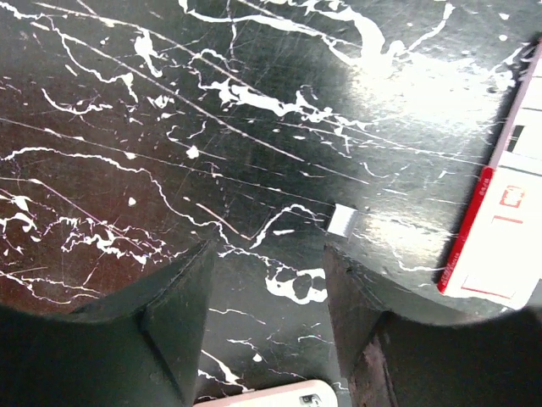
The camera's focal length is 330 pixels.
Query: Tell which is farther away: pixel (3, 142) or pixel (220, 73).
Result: pixel (3, 142)
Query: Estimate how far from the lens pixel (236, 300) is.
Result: 20.2 centimetres
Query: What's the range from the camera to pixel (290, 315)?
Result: 20.0 centimetres
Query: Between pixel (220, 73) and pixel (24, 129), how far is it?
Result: 12.0 centimetres
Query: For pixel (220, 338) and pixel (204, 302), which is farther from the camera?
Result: pixel (220, 338)
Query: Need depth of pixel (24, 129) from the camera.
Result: 18.5 centimetres
